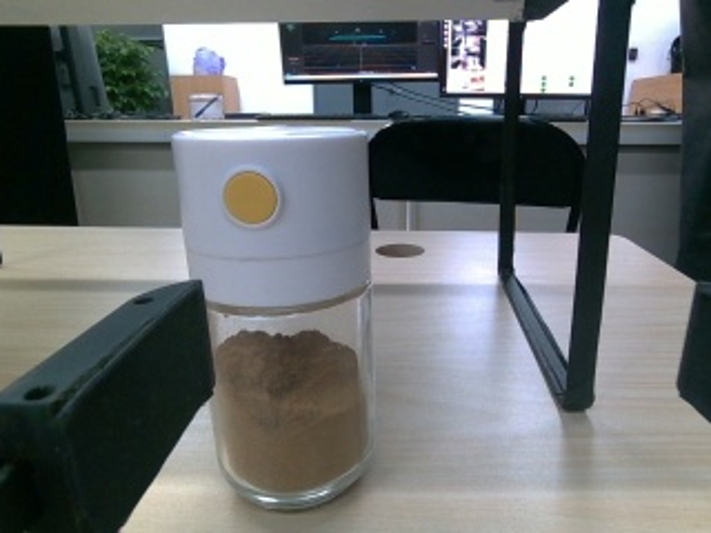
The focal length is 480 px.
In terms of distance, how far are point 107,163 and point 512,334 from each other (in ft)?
5.605

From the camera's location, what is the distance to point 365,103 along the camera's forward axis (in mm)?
1930

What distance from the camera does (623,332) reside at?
294mm

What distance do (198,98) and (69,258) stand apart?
1.409 m

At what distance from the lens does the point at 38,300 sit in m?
0.387

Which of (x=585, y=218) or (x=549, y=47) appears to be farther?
(x=549, y=47)

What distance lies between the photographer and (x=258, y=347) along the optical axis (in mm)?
150

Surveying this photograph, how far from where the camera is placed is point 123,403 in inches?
2.61

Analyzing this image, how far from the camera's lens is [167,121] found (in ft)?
5.276

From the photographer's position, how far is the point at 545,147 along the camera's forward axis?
830 millimetres

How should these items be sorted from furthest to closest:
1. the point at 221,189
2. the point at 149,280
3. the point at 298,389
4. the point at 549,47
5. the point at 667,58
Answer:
the point at 667,58
the point at 549,47
the point at 149,280
the point at 298,389
the point at 221,189

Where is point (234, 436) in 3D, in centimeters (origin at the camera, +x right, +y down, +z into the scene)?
(-4.0, 5.7, 16.6)

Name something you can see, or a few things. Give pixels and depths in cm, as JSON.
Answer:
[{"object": "white-capped jar", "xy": [278, 312], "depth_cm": 14.5}]

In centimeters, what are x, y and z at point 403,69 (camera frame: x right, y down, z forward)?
(18.4, -74.1, 180.1)

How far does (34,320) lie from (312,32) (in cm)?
170.4

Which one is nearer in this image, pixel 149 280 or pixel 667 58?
pixel 149 280

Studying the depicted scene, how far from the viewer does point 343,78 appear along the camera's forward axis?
1838mm

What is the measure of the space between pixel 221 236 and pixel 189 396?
0.201ft
